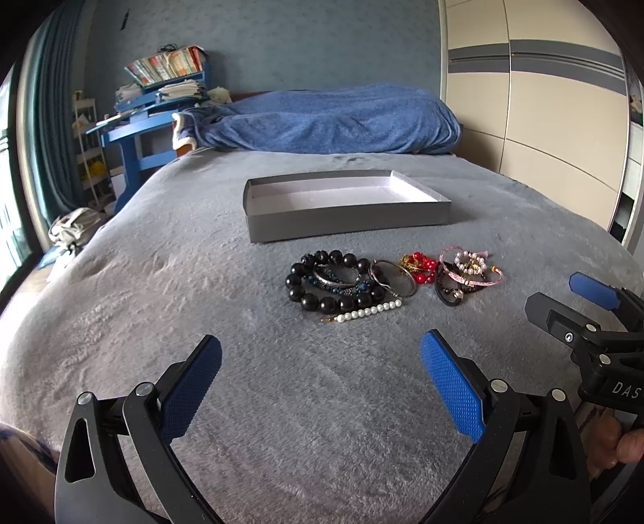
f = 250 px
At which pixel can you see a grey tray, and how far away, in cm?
346,217, 29.4 cm
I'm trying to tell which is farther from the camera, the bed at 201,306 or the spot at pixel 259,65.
spot at pixel 259,65
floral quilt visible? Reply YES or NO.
NO
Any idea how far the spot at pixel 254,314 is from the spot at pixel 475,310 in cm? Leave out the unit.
19.0
